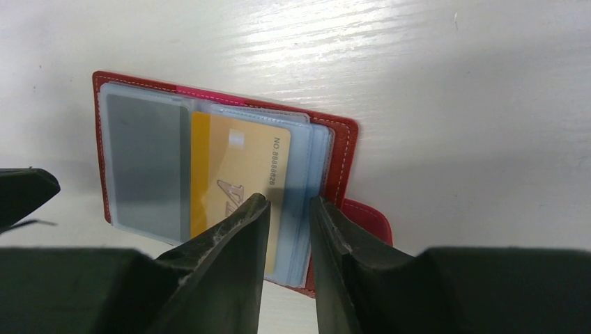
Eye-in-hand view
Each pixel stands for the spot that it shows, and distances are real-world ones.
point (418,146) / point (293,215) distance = 0.070 m
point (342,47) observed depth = 0.136 m
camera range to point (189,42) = 0.159 m
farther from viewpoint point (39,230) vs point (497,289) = point (39,230)
